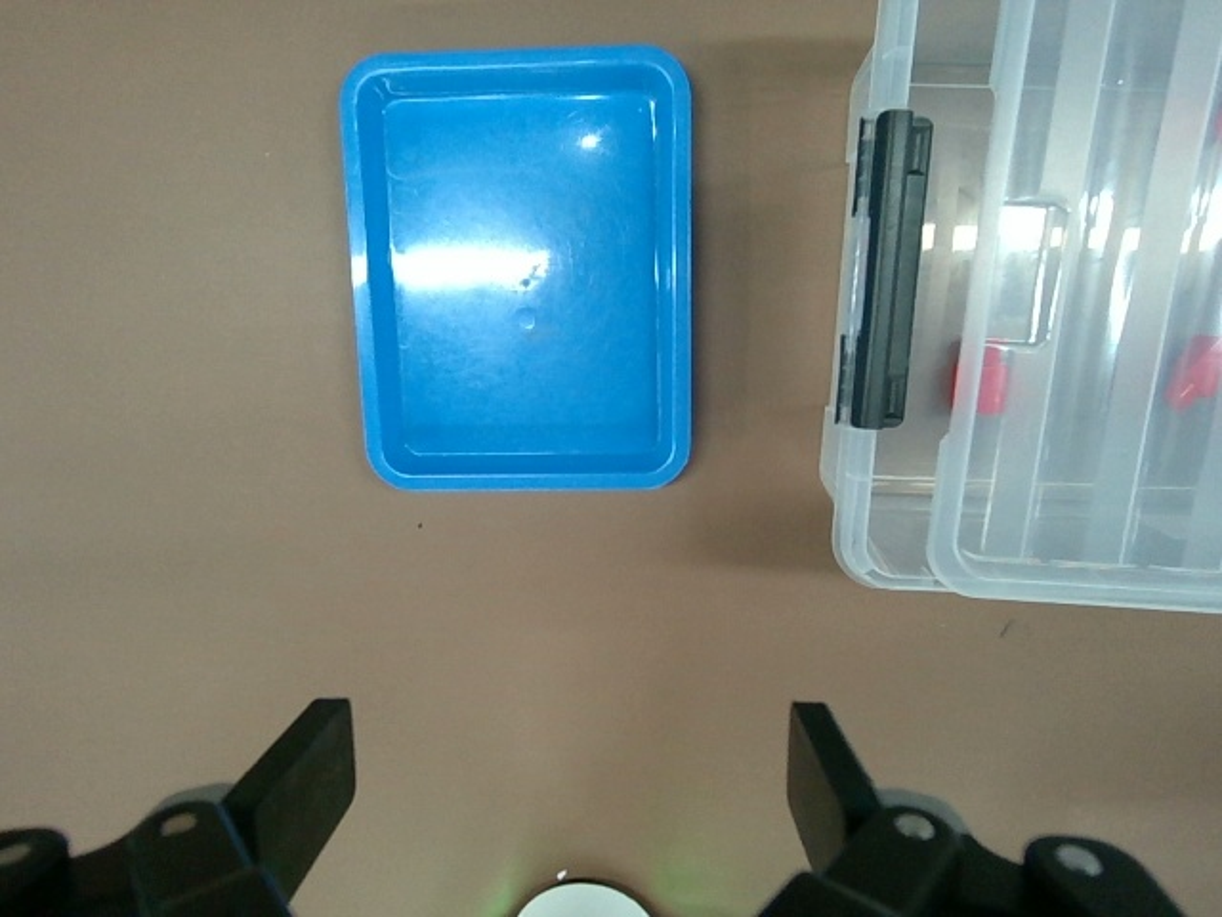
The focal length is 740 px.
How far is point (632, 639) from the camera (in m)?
0.660
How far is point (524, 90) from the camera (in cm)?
56.7
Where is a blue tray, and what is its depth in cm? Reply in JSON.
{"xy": [520, 180], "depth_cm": 58.5}
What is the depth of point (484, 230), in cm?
59.3
